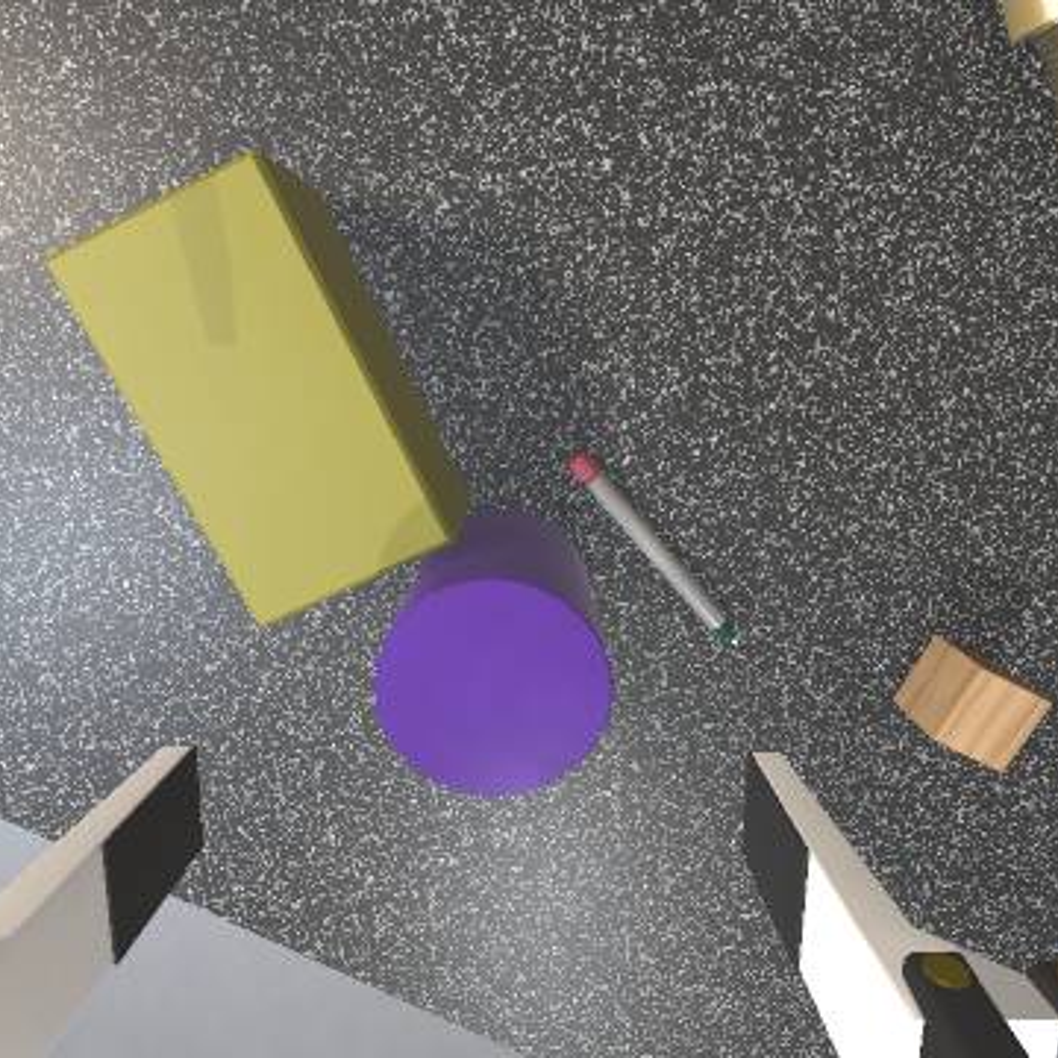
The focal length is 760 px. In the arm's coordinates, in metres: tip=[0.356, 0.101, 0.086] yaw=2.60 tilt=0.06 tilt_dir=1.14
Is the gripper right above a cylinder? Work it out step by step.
Cylinder: at (495, 659)
Where the gripper would land: (487, 675)
Gap right in the picture ≈ 0.002 m
Gap up in the picture ≈ 0.004 m
Picture right, in the arm's axes = (cos(yaw), sin(yaw)) = (cos(2.60), sin(2.60)) = (-0.857, 0.516)
Picture up, in the arm's axes = (-sin(yaw), cos(yaw)) = (-0.516, -0.857)
Move = gap right × picture right + gap up × picture up = 0.002 × (-0.857, 0.516) + 0.004 × (-0.516, -0.857) = (-0.004, -0.002) m
Goal = tip + move = (0.356, 0.101) + (-0.004, -0.002) = (0.352, 0.099) m
Distance to move = √((-0.004)² + (-0.002)²) = 0.004 m
Lined up (within 0.02 m)? 0.004 < 0.02, so yes
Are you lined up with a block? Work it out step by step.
Block: at (265, 383)
Where the gripper would land: (487, 675)
Gap right in the picture ≈ -0.055 m
Gap up in the picture ≈ 0.070 m
Picture right, in the arm's axes = (cos(yaw), sin(yaw)) = (cos(2.60), sin(2.60)) = (-0.857, 0.516)
Picture up, in the arm's axes = (-sin(yaw), cos(yaw)) = (-0.516, -0.857)
Move = gap right × picture right + gap up × picture up = -0.055 × (-0.857, 0.516) + 0.070 × (-0.516, -0.857) = (0.011, -0.088) m
Goal = tip + move = (0.356, 0.101) + (0.011, -0.088) = (0.367, 0.013) m
Distance to move = √(0.011² + (-0.088)²) = 0.089 m
Lined up (within 0.02 m)? 0.089 ≥ 0.02, so no
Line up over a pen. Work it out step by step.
Pen: at (650, 545)
Where the gripper would land: (487, 675)
Gap right in the picture ≈ 0.051 m
Gap up in the picture ≈ 0.014 m
Picture right, in the arm's axes = (cos(yaw), sin(yaw)) = (cos(2.60), sin(2.60)) = (-0.857, 0.516)
Picture up, in the arm's axes = (-sin(yaw), cos(yaw)) = (-0.516, -0.857)
Move = gap right × picture right + gap up × picture up = 0.051 × (-0.857, 0.516) + 0.014 × (-0.516, -0.857) = (-0.051, 0.014) m
Goal = tip + move = (0.356, 0.101) + (-0.051, 0.014) = (0.305, 0.115) m
Distance to move = √((-0.051)² + 0.014²) = 0.053 m
Already lined up (within 0.02 m)? 0.053 ≥ 0.02, so no
